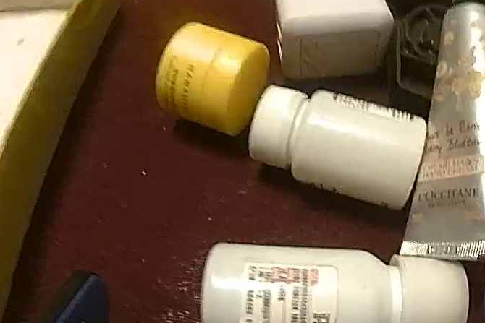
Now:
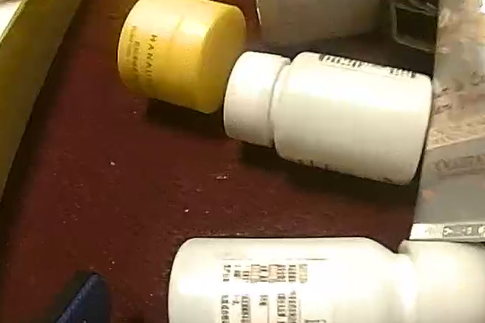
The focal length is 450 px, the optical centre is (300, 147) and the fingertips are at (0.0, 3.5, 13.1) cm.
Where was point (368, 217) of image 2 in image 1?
[365, 234]
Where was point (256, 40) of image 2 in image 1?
[277, 74]
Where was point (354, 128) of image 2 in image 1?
[359, 159]
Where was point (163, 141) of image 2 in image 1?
[192, 157]
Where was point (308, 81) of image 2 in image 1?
[324, 117]
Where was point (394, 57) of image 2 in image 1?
[396, 98]
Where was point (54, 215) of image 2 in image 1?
[89, 216]
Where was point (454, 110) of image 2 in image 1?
[444, 150]
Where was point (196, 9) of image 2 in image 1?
[230, 45]
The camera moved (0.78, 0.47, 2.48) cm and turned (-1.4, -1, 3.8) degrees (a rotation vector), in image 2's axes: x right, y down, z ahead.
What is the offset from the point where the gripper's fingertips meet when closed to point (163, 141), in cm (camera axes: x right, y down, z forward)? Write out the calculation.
Same point in image 1: (192, 157)
Lens distortion: small
Corrected for the turn = (192, 157) rotated by (1.4, 1, -3.8) degrees = (201, 153)
Disparity in x = 201 - 163 = 38 px
Pixels from centre = 201 - 300 = -99 px
Depth = (focal length · move right - pixels from centre · move ahead) / disparity = (450 · 0.78 - (-99) · 2.48) / 38 = (351 - (-245.52)) / 38 = 596.52 / 38 = 15.7 cm
Right of the camera = (x - centre x) · depth / focal length = (163 - 300) · 15.7 / 450 = -4.8 cm
Down from the camera = (y - centre y) · depth / focal length = (141 - 147) · 15.7 / 450 = -0.2 cm
From the fingertips = (right, down, depth) - fingertips = (-4.8, -0.2, 15.7) - (0.0, 3.5, 13.1) = (-4.8, -3.7, 2.6) cm
Would closing now pinch that exact spot? no
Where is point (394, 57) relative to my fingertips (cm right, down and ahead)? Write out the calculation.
Same point in image 1: (396, 98)
Lens distortion: too large to triangulate
Estimated depth ≈ 15.0 cm
Right of the camera = (x - centre x) · depth / focal length = (394 - 300) · 15.0 / 450 = 3.1 cm
Down from the camera = (y - centre y) · depth / focal length = (57 - 147) · 15.0 / 450 = -3.0 cm
From the fingertips = (right, down, depth) - fingertips = (3.1, -3.0, 15.0) - (0.0, 3.5, 13.1) = (3.1, -6.5, 1.9) cm
Would closing now pinch that exact spot? no
